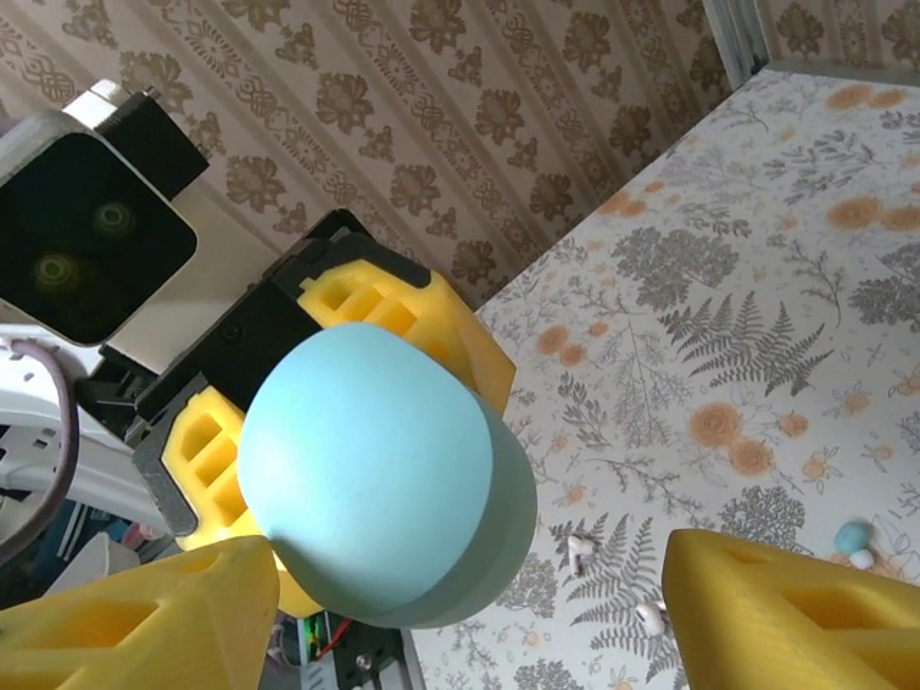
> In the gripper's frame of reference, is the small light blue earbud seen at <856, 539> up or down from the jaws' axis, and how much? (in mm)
Shift 185mm down.
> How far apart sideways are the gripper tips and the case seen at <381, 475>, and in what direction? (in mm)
About 13mm to the left, I think.
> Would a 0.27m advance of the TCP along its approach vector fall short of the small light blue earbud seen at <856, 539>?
no
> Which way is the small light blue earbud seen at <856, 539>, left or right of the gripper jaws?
Right!
